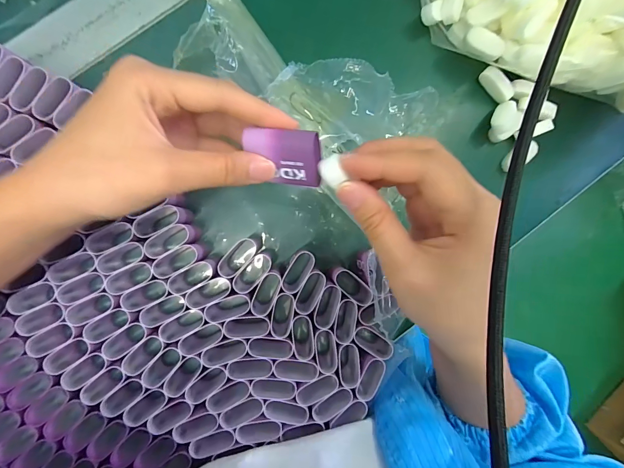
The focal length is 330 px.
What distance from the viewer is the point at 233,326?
0.937 feet

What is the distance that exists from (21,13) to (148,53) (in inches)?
3.97

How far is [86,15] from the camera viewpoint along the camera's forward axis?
0.275 metres

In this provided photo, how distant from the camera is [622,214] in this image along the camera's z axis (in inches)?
42.79

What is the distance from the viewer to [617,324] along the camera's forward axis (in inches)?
40.53

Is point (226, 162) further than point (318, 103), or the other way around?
point (318, 103)

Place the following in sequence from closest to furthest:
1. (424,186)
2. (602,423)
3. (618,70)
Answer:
(424,186)
(618,70)
(602,423)

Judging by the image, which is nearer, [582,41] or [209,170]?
[209,170]

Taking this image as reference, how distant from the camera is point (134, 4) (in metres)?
0.281

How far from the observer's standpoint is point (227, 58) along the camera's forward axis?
244 millimetres

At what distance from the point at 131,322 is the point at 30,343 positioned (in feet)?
0.233

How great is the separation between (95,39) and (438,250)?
318mm

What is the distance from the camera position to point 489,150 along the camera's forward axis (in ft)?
1.028

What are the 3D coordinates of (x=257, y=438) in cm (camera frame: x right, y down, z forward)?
(-4.2, 15.8, 25.8)

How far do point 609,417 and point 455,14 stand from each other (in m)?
1.296

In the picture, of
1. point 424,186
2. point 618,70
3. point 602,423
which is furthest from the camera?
point 602,423

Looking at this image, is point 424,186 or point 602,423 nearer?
point 424,186

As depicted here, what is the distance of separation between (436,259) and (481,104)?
0.216m

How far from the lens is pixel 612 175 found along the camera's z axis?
42.65 inches

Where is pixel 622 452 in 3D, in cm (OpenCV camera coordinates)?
(87.3, 61.3, 94.0)

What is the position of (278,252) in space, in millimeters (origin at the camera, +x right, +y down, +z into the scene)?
(-30, 16, 298)

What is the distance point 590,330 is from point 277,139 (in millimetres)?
1265

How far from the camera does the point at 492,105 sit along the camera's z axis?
30.7cm
